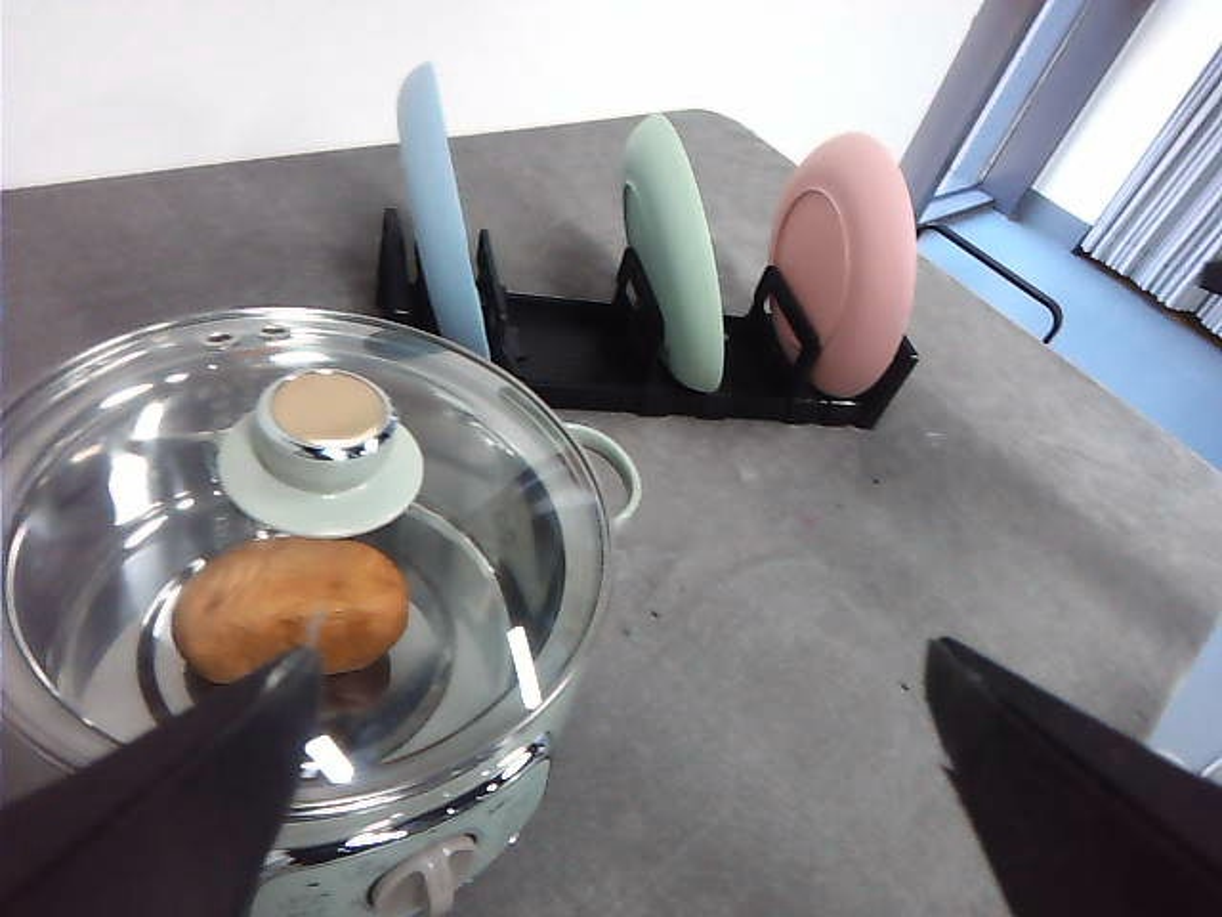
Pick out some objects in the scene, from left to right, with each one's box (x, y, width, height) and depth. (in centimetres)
1. glass pot lid: [2, 308, 605, 508]; 36.8 cm
2. black dish rack: [376, 208, 542, 220]; 68.3 cm
3. blue plate: [397, 63, 94, 296]; 49.2 cm
4. green plate: [622, 115, 102, 277]; 55.4 cm
5. pink plate: [771, 134, 145, 263]; 61.7 cm

